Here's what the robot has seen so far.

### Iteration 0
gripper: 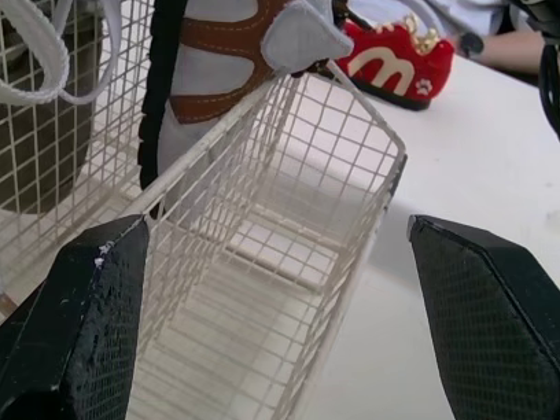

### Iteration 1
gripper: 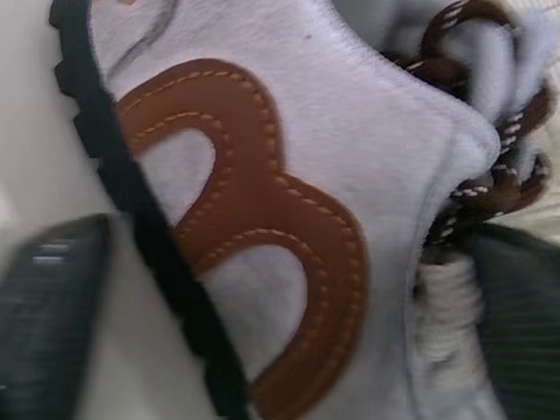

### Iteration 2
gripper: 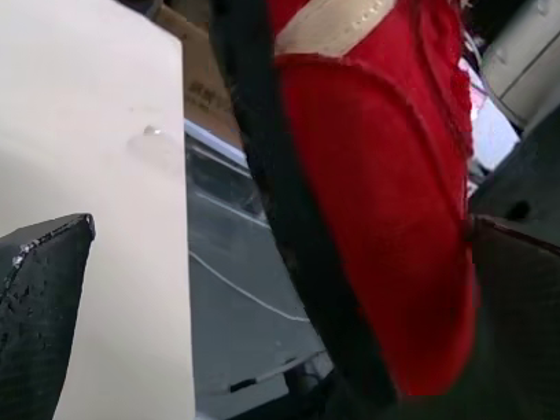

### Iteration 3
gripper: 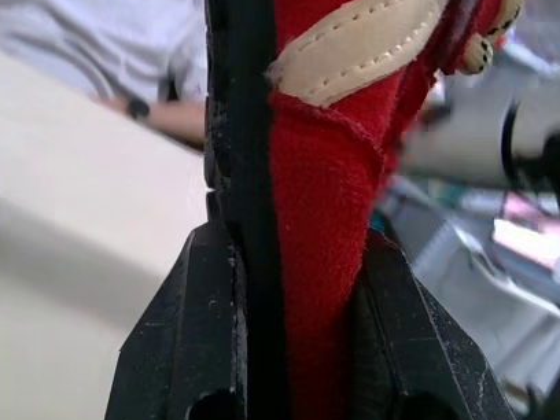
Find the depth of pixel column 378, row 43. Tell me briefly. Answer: Pixel column 378, row 43 sits about 7.2 centimetres away.
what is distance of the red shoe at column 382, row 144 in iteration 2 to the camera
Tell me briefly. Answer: Its depth is about 9.3 centimetres.
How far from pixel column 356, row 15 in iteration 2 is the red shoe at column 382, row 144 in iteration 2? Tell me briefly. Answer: roughly 2.2 centimetres
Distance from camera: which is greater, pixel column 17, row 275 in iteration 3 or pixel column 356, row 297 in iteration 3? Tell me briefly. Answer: Pixel column 17, row 275 in iteration 3 sits farther back.
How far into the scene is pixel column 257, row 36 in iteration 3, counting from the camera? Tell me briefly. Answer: Depth: 7.5 centimetres.
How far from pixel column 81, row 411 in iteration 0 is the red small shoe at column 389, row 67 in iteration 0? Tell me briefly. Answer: Straight line: 53.2 centimetres.
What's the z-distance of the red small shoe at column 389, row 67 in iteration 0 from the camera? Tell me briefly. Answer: I'd estimate 54.9 centimetres.
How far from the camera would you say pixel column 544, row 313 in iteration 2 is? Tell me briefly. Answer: The depth is 8.1 centimetres.
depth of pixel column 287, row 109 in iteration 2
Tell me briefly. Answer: Depth: 8.9 centimetres.
